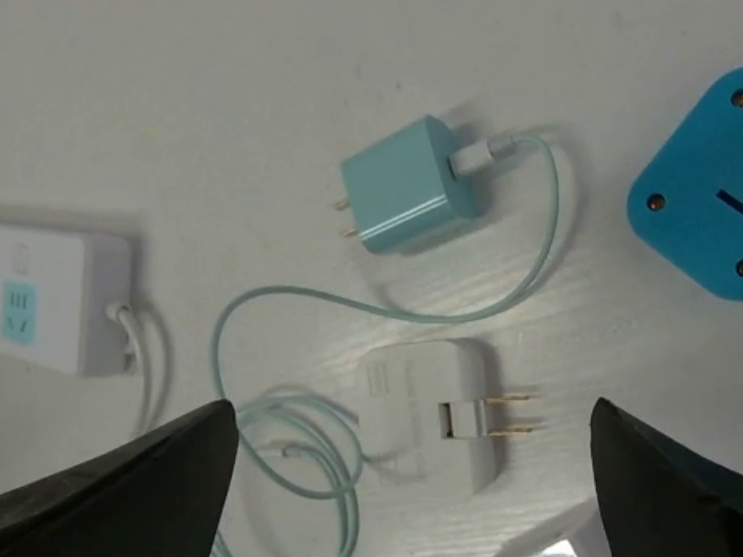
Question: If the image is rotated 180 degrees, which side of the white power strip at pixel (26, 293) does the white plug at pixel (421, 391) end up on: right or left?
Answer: left

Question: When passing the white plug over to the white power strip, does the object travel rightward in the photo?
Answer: no

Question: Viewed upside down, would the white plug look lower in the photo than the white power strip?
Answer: no

